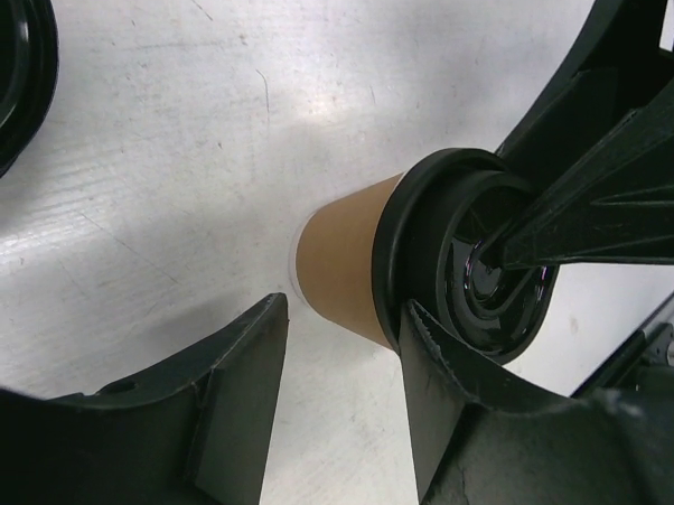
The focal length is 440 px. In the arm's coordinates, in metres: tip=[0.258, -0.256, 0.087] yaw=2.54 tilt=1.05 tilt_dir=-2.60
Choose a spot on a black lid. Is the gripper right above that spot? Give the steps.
Black lid: at (28, 30)
Spot straight below the gripper: (251, 293)
Offset right in the picture: about -0.087 m
Offset up in the picture: about 0.067 m
Picture right, in the arm's axes = (cos(yaw), sin(yaw)) = (cos(2.54), sin(2.54)) = (-0.824, 0.566)
Picture up, in the arm's axes = (-sin(yaw), cos(yaw)) = (-0.566, -0.824)
Move = offset right * picture right + offset up * picture up = -0.087 * (-0.824, 0.566) + 0.067 * (-0.566, -0.824) = (0.034, -0.104) m
Target = tip + move = (0.258, -0.256) + (0.034, -0.104) = (0.292, -0.360) m
Distance to move = sqrt(0.034^2 + (-0.104)^2) = 0.109 m
Lined up (within 0.02 m)? 0.109 >= 0.02, so no
